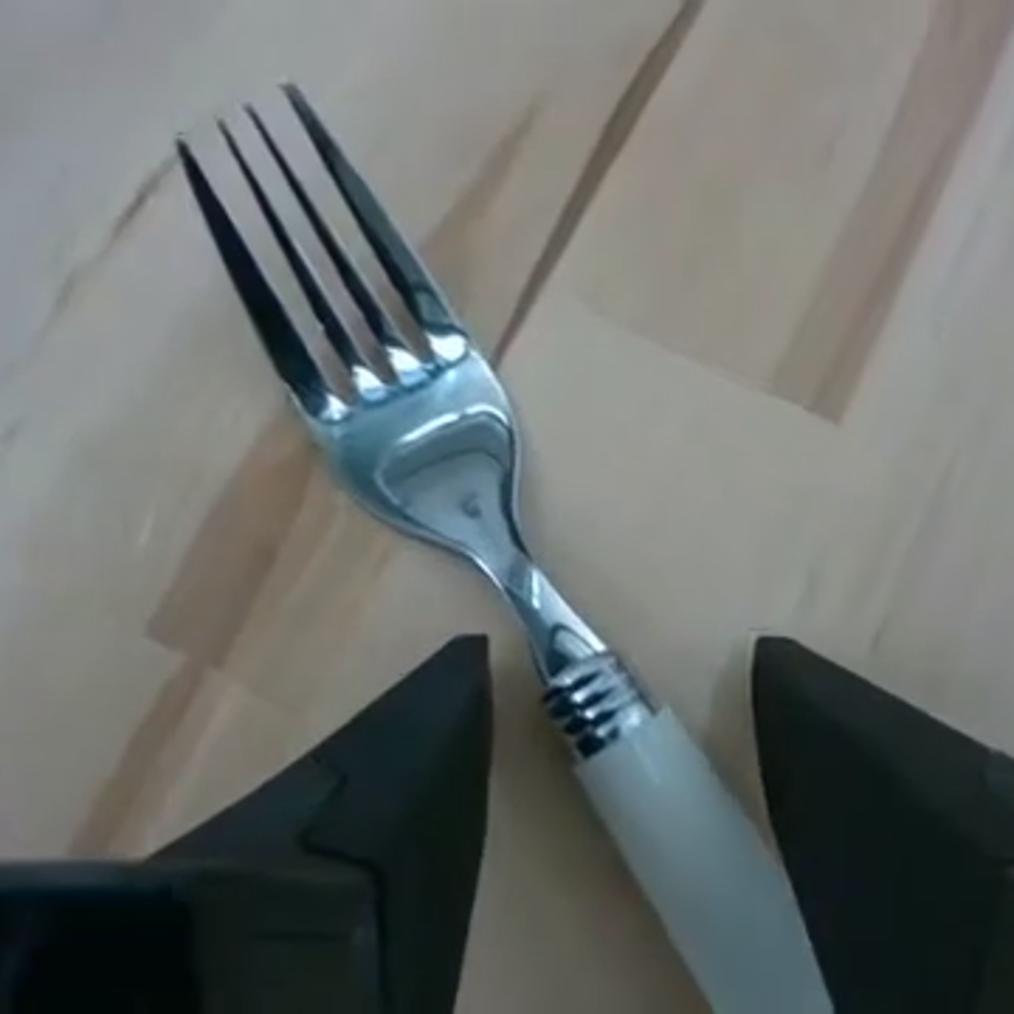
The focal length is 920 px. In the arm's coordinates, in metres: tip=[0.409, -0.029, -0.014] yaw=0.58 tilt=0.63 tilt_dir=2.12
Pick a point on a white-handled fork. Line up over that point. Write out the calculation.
White-handled fork: pixel (449, 508)
Spot straight below the gripper: (624, 674)
Error right in the image ≈ -0.020 m
Error up in the image ≈ 0.018 m
Image right, in the arm's axes = (cos(yaw), sin(yaw)) = (cos(0.58), sin(0.58)) = (0.836, 0.548)
Image up, in the arm's axes = (-sin(yaw), cos(yaw)) = (-0.548, 0.836)
Move = error right × image right + error up × image up = -0.020 × (0.836, 0.548) + 0.018 × (-0.548, 0.836) = (-0.027, 0.004) m
Target = tip + move = (0.409, -0.029) + (-0.027, 0.004) = (0.382, -0.025) m
Length of the move = √((-0.027)² + 0.004²) = 0.027 m
Lined up already (within 0.02 m)? 0.027 ≥ 0.02, so no
